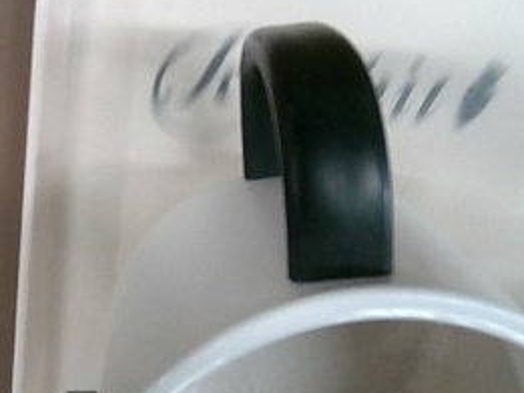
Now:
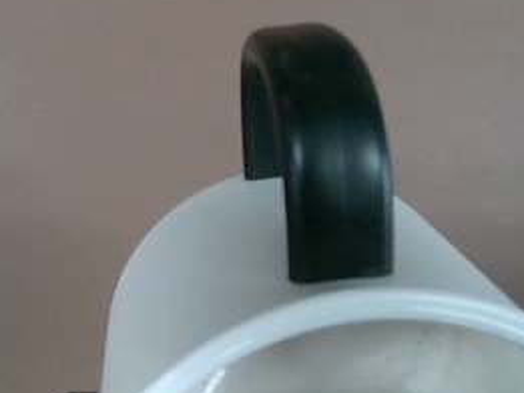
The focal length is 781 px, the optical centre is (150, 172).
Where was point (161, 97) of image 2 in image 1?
out of view
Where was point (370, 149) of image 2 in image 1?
moved
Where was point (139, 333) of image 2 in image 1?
moved
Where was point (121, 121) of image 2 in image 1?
out of view
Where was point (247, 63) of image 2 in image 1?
moved
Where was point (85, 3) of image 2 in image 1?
out of view
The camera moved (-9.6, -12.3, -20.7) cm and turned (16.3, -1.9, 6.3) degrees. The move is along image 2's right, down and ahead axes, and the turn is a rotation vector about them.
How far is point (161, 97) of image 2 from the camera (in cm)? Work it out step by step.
Match in image 1: out of view, so can't triangulate
Depth by eye ≈ 40.6 cm
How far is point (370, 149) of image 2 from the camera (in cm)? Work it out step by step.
Match in image 1: it moved, so can't triangulate
Depth by eye ≈ 11.6 cm
